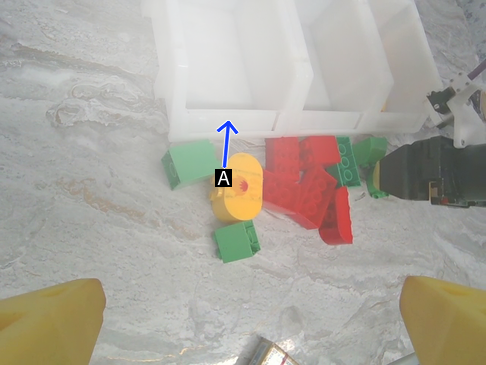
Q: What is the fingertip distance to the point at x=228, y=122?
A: The point at x=228, y=122 is 20.1 cm away.
